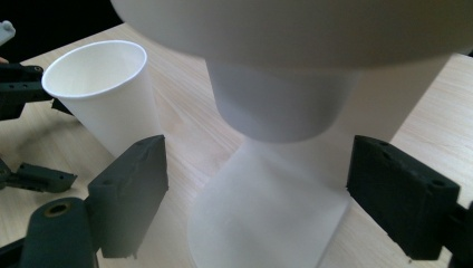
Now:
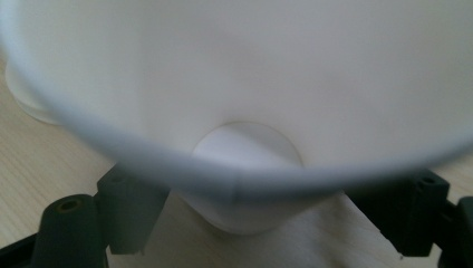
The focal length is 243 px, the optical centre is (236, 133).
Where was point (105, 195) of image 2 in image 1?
on the gripper
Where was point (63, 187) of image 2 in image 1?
out of view
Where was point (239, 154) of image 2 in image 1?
out of view
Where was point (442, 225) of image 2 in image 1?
on the gripper
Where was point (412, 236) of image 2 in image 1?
on the gripper
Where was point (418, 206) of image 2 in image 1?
on the gripper
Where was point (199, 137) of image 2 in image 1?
out of view
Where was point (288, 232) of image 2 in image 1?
out of view
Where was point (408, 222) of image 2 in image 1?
on the gripper
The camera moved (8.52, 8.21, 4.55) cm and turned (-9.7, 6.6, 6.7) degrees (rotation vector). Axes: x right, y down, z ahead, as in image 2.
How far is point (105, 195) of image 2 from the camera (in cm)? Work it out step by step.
Match in image 1: it moves with the camera, so can't triangulate
Depth ~ 6.2 cm
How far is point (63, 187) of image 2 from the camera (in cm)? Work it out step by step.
Match in image 1: out of view, so can't triangulate
Depth ~ 11.4 cm
